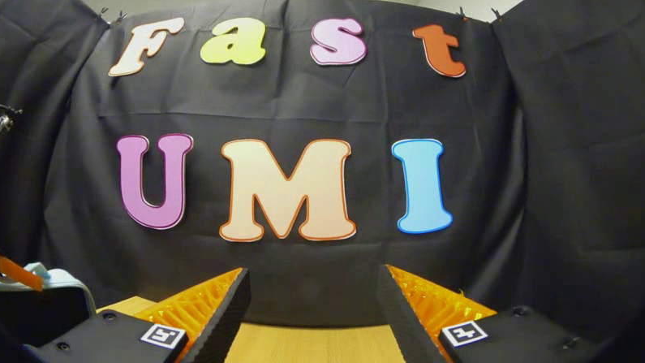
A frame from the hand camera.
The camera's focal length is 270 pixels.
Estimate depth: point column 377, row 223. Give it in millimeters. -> 723 millimeters
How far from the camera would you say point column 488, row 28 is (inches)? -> 33.4 inches
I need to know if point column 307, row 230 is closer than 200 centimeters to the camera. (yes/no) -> Yes
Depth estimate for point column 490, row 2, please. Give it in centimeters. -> 96.7 centimeters
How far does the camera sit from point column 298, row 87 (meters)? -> 0.765 meters
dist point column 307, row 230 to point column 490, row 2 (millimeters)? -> 1778 millimeters
